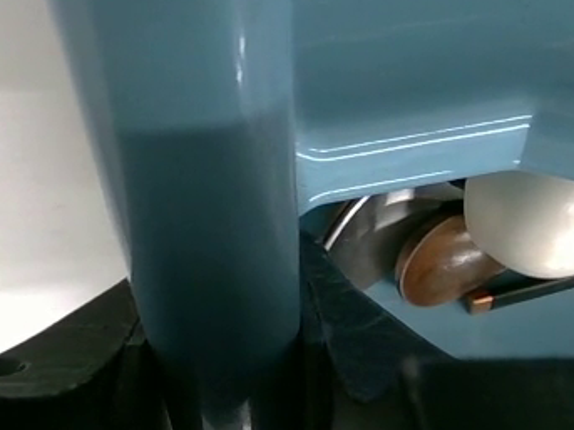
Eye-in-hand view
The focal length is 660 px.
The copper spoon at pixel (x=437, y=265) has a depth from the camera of 19 cm.
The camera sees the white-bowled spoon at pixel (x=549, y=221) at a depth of 18 cm.
